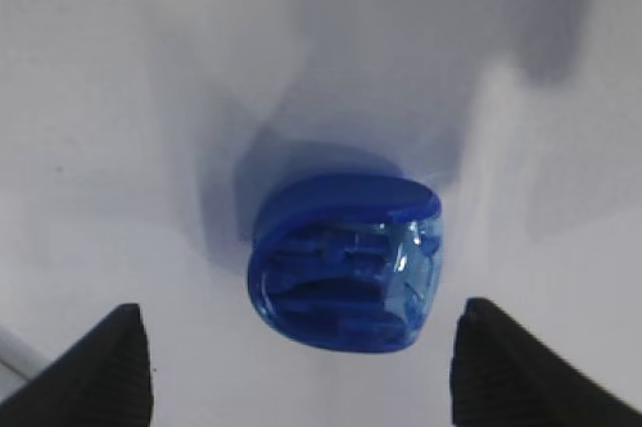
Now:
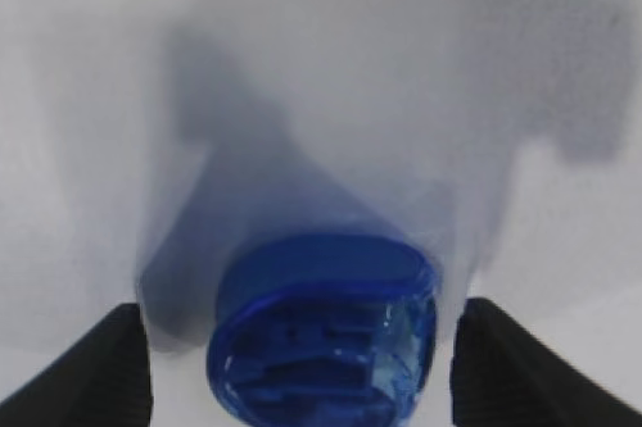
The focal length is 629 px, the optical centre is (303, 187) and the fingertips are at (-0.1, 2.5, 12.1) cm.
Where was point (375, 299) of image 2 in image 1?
[389, 222]
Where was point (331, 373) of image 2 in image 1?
[352, 290]
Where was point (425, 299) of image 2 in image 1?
[434, 228]
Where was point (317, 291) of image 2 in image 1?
[341, 214]
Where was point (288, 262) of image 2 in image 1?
[316, 192]
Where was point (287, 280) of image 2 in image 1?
[315, 205]
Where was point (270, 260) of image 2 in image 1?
[300, 192]
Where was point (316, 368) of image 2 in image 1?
[339, 286]
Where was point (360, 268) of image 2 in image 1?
[377, 196]
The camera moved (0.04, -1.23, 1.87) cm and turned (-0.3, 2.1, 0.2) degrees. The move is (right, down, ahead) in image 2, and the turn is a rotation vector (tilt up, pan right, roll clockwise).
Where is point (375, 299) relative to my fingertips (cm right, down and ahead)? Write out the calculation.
In image 1: (389, 222)
Lens distortion: small
Corrected for the turn = (389, 222) rotated by (0.3, -2.1, -0.2) degrees = (366, 218)
Disparity in y = 218 − 299 = -81 px
Pixels from centre = 218 − 187 = 31 px
Depth = (focal length × move down − pixels from centre × move ahead) / disparity = (629 × (-1.23) − 31 × 1.87) / (-81) = (-773.67 − 57.97) / (-81) = -831.64 / (-81) = 10.3 cm
Right of the camera = (x − centre x) × depth / focal length = (375 − 303) × 10.3 / 629 = 1.2 cm
Down from the camera = (y − centre y) × depth / focal length = (299 − 187) × 10.3 / 629 = 1.8 cm
Offset = (right, down, depth) − fingertips = (1.2, 1.8, 10.3) − (-0.1, 2.5, 12.1) = (1.3, -0.7, -1.8) cm
Would the fingertips close on that exact spot? maybe
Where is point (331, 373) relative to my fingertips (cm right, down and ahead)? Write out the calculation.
In image 1: (352, 290)
Lens distortion: small
Corrected for the turn = (352, 290) rotated by (0.3, -2.1, -0.2) degrees = (329, 286)
Disparity in y = 286 − 373 = -87 px
Pixels from centre = 286 − 187 = 99 px
Depth = (focal length × move down − pixels from centre × move ahead) / disparity = (629 × (-1.23) − 99 × 1.87) / (-87) = (-773.67 − 185.13) / (-87) = -958.8 / (-87) = 11.0 cm
Right of the camera = (x − centre x) × depth / focal length = (331 − 303) × 11.0 / 629 = 0.5 cm
Down from the camera = (y − centre y) × depth / focal length = (373 − 187) × 11.0 / 629 = 3.3 cm
Offset = (right, down, depth) − fingertips = (0.5, 3.3, 11.0) − (-0.1, 2.5, 12.1) = (0.6, 0.8, -1.1) cm
Would the fingertips close on that exact spot? yes
